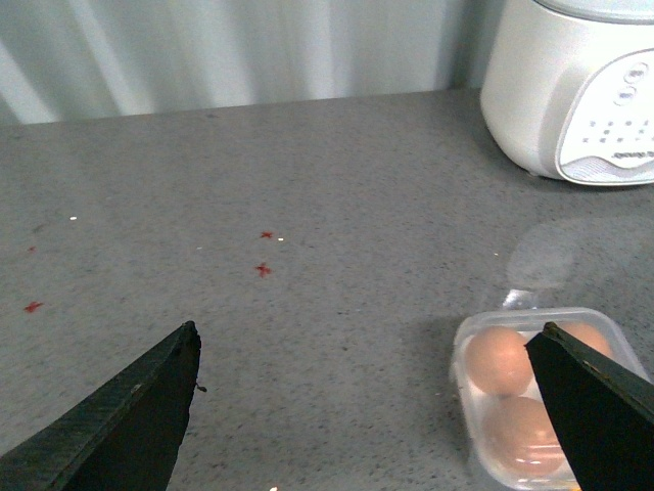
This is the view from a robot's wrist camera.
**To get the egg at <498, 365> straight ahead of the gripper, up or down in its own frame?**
down

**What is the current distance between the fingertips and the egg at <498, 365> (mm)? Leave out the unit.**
172

